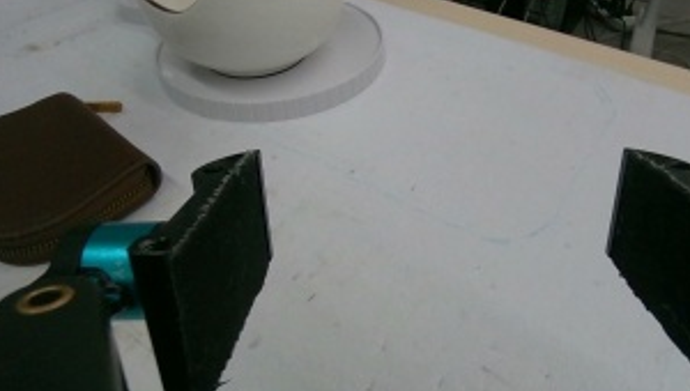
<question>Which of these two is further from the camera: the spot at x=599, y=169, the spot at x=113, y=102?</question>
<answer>the spot at x=113, y=102</answer>
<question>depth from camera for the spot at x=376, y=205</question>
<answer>~0.275 m</answer>
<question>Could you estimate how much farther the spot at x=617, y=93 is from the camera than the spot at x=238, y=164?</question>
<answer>~0.228 m</answer>
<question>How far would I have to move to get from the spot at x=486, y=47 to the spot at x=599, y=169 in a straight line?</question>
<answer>~0.155 m</answer>
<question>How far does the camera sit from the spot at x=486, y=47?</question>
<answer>~0.392 m</answer>
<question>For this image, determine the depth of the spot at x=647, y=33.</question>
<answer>~1.496 m</answer>
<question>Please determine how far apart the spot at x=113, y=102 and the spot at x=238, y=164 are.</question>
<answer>~0.287 m</answer>
